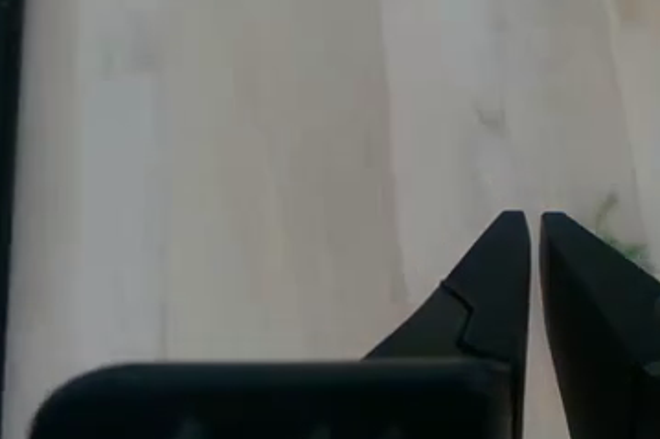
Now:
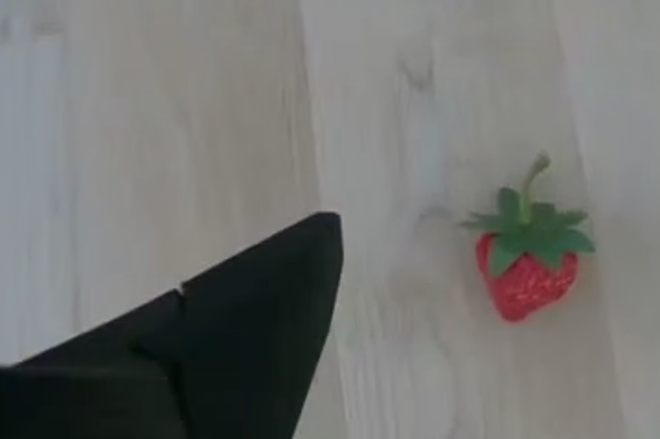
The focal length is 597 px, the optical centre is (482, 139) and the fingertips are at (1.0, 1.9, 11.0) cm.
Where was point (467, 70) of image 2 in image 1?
[535, 114]
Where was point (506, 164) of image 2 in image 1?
[573, 195]
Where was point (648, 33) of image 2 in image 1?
out of view
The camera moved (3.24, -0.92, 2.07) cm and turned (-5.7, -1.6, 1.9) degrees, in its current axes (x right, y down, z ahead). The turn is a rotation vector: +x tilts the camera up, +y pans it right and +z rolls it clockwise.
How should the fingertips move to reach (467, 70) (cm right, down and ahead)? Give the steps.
In image 1: (535, 114)
Lens distortion: small
Without the rotation = (535, 114) rotated by (5.7, 1.6, -1.9) degrees = (551, 52)
Parallax in x = 551 − 467 = 84 px
Pixels from centre = 551 − 482 = 69 px
Depth = (focal length × move right − pixels from centre × move ahead) ÷ parallax = (597 × 3.24 − 69 × 2.07) ÷ 84 = (1934.28 − 142.83) ÷ 84 = 1791.45 ÷ 84 = 21.3 cm
Right of the camera = (x − centre x) × depth ÷ focal length = (467 − 482) × 21.3 ÷ 597 = -0.5 cm
Down from the camera = (y − centre y) × depth ÷ focal length = (70 − 139) × 21.3 ÷ 597 = -2.5 cm
Offset = (right, down, depth) − fingertips = (-0.5, -2.5, 21.3) − (1.0, 1.9, 11.0) = (-1.5, -4.4, 10.3) cm
Between the fingers? no
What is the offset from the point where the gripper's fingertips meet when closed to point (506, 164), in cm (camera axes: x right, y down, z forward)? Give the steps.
In image 1: (573, 195)
Lens distortion: small
Without the rotation = (573, 195) rotated by (5.7, 1.6, -1.9) degrees = (591, 132)
Parallax in x = 591 − 506 = 85 px
Pixels from centre = 591 − 482 = 109 px
Depth = (focal length × move right − pixels from centre × move ahead) ÷ parallax = (597 × 3.24 − 109 × 2.07) ÷ 85 = (1934.28 − 225.63) ÷ 85 = 1708.65 ÷ 85 = 20.1 cm
Right of the camera = (x − centre x) × depth ÷ focal length = (506 − 482) × 20.1 ÷ 597 = 0.8 cm
Down from the camera = (y − centre y) × depth ÷ focal length = (164 − 139) × 20.1 ÷ 597 = 0.8 cm
Offset = (right, down, depth) − fingertips = (0.8, 0.8, 20.1) − (1.0, 1.9, 11.0) = (-0.2, -1.1, 9.1) cm
Between the fingers? no
